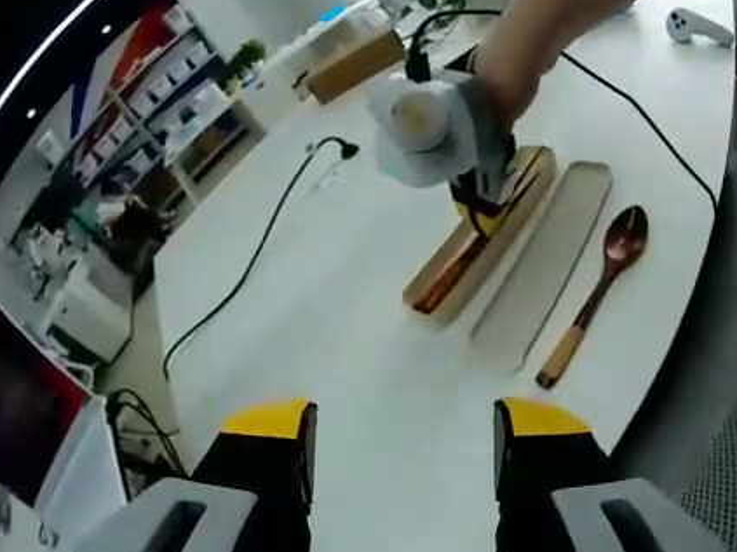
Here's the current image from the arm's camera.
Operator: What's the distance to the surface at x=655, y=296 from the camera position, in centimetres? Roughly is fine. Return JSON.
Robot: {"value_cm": 23}
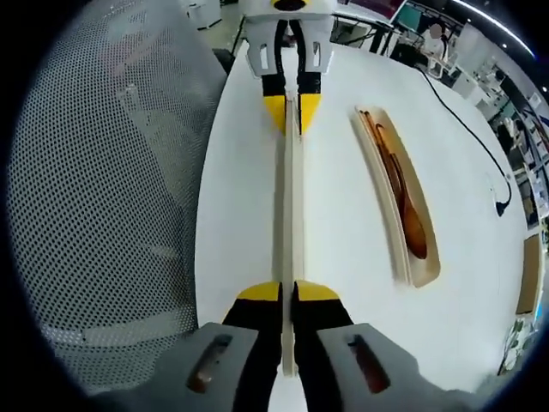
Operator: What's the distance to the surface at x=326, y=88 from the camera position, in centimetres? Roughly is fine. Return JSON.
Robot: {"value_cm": 25}
